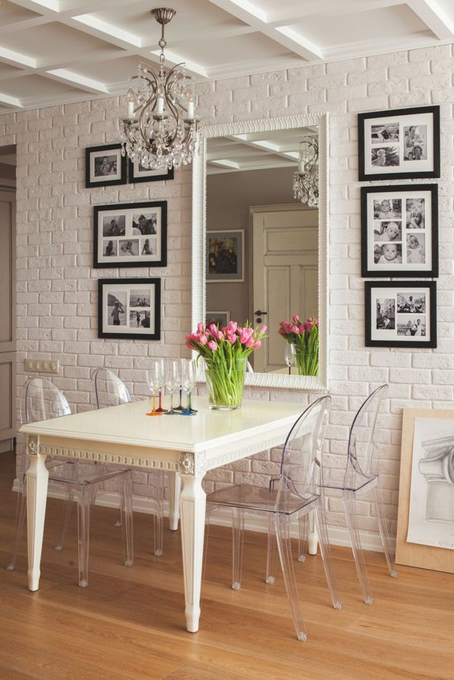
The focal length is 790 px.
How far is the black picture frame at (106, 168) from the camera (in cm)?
489.1
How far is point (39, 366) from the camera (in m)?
5.17
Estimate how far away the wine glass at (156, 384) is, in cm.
368.2
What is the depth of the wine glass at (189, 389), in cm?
369.9
